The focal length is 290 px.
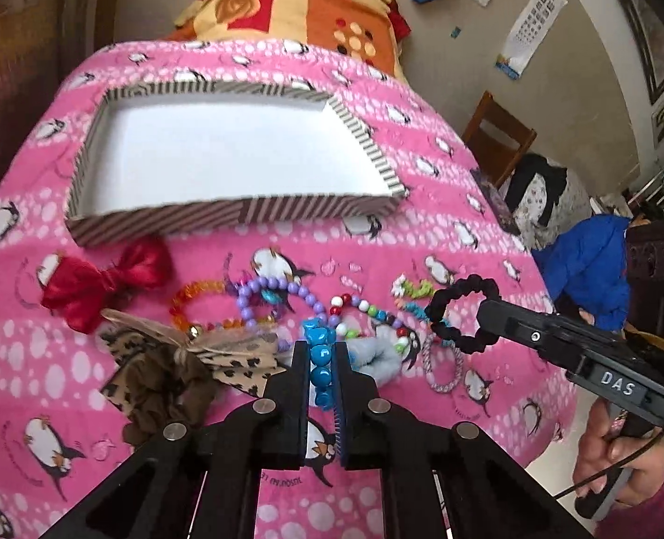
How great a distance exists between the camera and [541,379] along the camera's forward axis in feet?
1.038

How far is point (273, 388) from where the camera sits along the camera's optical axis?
8.8cm

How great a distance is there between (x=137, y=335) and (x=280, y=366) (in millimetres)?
92

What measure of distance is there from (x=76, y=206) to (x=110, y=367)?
133 millimetres

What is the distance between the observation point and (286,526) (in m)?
0.135

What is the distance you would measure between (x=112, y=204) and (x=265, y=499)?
26.7 cm

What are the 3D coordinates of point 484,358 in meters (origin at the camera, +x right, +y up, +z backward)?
(0.175, -0.098, -0.286)

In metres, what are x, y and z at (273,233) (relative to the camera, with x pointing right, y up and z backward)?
(-0.053, 0.032, -0.255)

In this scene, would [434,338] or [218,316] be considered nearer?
[218,316]

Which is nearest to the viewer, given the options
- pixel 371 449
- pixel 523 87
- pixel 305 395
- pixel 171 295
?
pixel 371 449

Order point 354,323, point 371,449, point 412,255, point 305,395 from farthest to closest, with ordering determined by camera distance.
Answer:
point 412,255, point 354,323, point 305,395, point 371,449

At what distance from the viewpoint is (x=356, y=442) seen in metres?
0.067

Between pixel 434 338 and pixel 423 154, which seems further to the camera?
pixel 423 154

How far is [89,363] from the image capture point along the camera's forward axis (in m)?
0.137

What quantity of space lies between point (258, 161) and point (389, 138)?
10.28 inches

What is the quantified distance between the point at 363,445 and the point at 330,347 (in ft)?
0.185

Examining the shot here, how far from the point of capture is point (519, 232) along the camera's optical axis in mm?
507

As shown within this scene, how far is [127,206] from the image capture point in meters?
0.204

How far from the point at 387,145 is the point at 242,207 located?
0.310 metres

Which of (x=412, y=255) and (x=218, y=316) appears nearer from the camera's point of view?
(x=218, y=316)

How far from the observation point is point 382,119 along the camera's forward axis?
1.564 feet

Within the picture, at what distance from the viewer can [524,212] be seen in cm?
124.8

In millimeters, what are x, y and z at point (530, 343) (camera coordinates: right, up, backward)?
(113, -40, -131)
